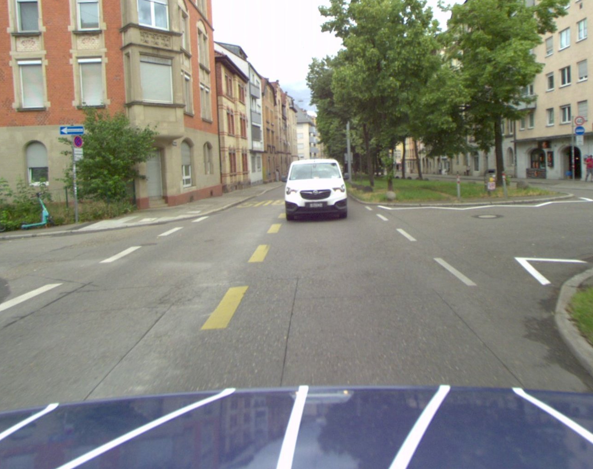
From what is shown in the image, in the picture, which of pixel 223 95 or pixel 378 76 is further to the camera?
pixel 223 95

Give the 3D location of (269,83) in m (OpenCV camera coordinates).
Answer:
(-3.60, -19.80, 52.73)

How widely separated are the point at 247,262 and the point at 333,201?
6688 millimetres

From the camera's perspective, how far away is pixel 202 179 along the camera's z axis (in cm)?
2352

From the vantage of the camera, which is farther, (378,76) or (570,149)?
(570,149)

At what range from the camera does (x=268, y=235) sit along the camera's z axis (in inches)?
410

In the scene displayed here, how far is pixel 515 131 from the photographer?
3783 cm

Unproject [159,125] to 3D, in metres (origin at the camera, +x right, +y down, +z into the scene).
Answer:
(-5.88, -4.66, 17.54)

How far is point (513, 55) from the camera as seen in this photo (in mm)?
14537

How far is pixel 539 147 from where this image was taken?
120ft

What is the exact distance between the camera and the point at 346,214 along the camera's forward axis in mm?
10487

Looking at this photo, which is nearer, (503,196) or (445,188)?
(503,196)

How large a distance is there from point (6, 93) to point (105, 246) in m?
11.6

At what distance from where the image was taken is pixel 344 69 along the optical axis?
15.5m

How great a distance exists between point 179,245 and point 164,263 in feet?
5.85

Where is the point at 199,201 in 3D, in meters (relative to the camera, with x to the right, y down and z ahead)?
(-5.25, -1.84, 22.57)

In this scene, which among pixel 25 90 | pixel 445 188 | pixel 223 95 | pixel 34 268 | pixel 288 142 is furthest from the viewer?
pixel 288 142

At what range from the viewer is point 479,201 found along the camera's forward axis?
12.3 meters

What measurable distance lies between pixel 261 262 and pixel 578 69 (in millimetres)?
30975

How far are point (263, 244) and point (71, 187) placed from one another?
1024 cm

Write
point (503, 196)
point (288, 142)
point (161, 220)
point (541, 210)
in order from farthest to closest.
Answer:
point (288, 142) > point (161, 220) > point (503, 196) > point (541, 210)

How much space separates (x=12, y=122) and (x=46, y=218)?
6262mm

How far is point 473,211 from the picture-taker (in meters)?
10.3
